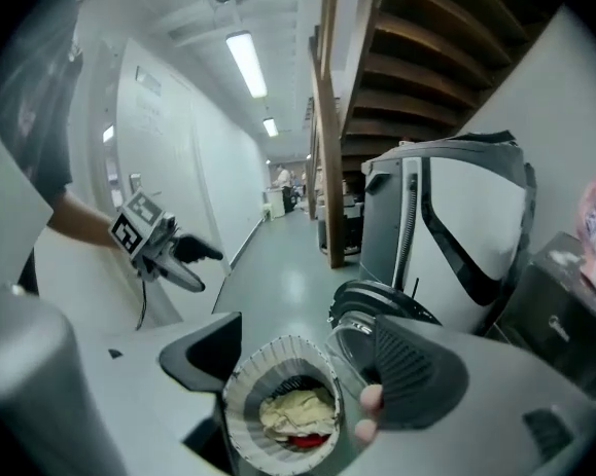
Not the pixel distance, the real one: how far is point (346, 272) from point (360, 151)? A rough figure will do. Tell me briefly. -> Roughly 123 centimeters.
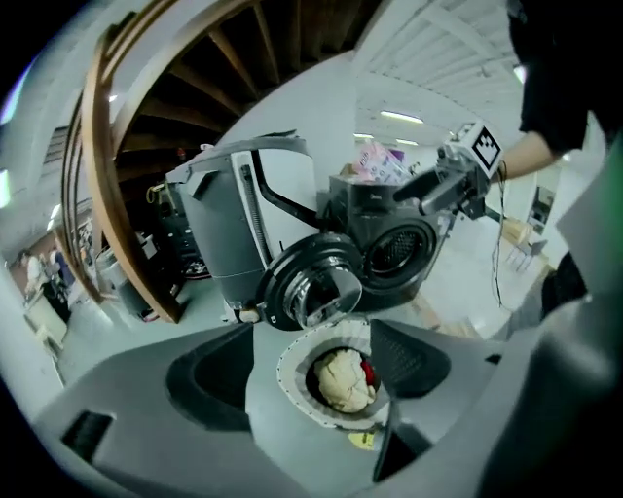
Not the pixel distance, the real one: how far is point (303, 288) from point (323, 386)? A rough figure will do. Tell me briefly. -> Roughly 52 centimeters.
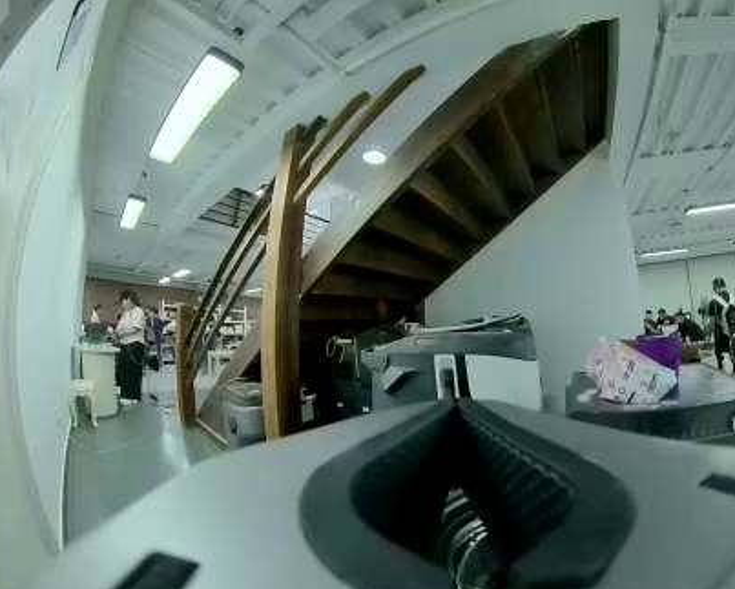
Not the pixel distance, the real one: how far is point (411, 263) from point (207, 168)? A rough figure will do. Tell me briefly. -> Roughly 228 centimeters.
